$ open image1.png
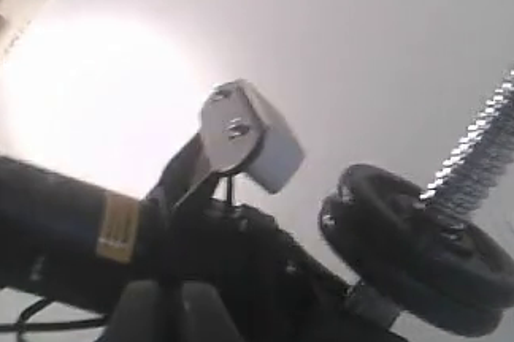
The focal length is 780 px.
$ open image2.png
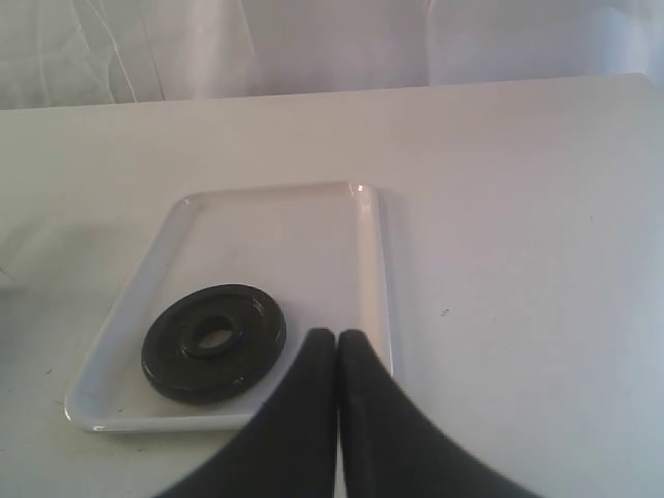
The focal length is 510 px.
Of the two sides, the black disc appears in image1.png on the right.
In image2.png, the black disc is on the left.
